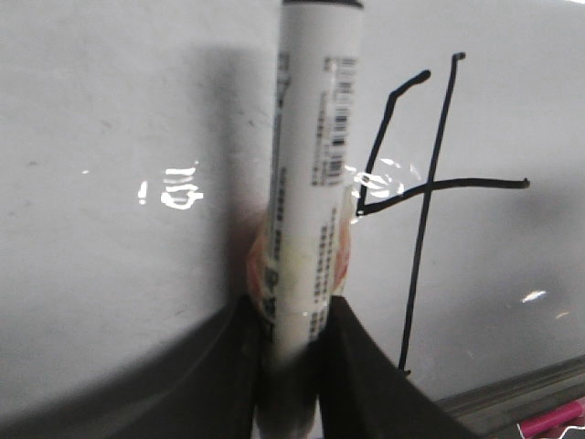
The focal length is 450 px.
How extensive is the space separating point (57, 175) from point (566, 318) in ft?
0.713

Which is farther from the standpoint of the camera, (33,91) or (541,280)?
(541,280)

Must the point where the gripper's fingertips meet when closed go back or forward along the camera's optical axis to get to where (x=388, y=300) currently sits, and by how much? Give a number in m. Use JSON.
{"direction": "forward", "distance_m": 0.039}

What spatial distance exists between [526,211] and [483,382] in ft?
0.238

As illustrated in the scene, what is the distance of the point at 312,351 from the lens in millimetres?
107

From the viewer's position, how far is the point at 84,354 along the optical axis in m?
0.112

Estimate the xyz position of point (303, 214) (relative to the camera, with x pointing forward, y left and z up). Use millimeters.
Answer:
(95, -2, -3)

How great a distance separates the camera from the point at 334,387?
88 mm

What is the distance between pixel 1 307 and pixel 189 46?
73mm

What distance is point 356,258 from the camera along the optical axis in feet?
0.476

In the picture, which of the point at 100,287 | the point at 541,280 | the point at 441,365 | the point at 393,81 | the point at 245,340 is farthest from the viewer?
the point at 541,280

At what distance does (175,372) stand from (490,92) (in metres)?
0.136

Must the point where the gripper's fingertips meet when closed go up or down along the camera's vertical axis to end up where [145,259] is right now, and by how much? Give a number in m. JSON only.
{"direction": "up", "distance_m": 0.018}

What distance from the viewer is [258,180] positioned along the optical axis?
0.124 metres

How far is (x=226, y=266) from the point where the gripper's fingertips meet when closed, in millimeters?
25

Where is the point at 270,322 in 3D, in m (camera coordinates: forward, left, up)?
(0.105, 0.005, -0.028)

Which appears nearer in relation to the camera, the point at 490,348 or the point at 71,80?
the point at 71,80

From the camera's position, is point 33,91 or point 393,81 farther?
point 393,81

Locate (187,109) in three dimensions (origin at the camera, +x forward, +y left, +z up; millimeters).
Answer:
(111, 26, 23)

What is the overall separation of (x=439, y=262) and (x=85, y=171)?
120 mm

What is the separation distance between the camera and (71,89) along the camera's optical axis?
0.099 meters

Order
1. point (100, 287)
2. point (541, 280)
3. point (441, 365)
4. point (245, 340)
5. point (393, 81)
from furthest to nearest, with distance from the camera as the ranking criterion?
point (541, 280) > point (441, 365) > point (393, 81) > point (100, 287) > point (245, 340)

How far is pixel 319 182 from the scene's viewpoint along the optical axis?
0.093 meters

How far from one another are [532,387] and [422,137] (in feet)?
0.439

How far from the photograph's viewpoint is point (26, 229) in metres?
0.101

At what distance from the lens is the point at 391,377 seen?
79 millimetres

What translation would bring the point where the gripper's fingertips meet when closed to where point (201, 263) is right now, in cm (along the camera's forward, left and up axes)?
(0.5, 2.4, 1.6)
